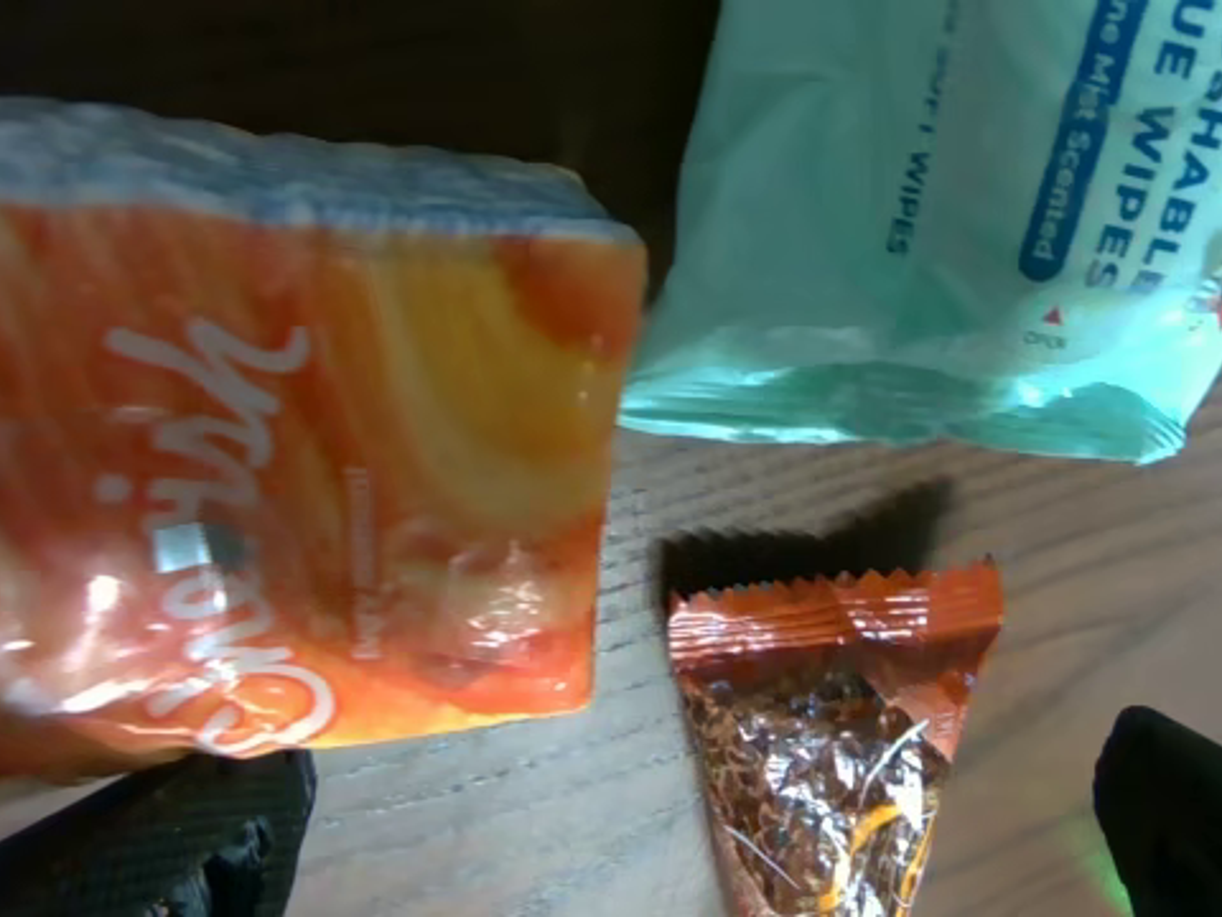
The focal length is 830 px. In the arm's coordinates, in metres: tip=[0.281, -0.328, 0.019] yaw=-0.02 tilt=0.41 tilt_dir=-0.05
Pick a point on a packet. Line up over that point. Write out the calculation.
Packet: pixel (1006, 182)
Where the gripper would land: (616, 616)
Error right in the image ≈ 0.031 m
Error up in the image ≈ 0.062 m
Image right, in the arm's axes = (cos(yaw), sin(yaw)) = (cos(-0.02), sin(-0.02)) = (1.000, -0.020)
Image up, in the arm's axes = (-sin(yaw), cos(yaw)) = (0.020, 1.000)
Move = error right × image right + error up × image up = 0.031 × (1.000, -0.020) + 0.062 × (0.020, 1.000) = (0.032, 0.061) m
Target = tip + move = (0.281, -0.328) + (0.032, 0.061) = (0.313, -0.267) m
Length of the move = √(0.032² + 0.061²) = 0.069 m
Lined up already (within 0.02 m)? 0.069 ≥ 0.02, so no
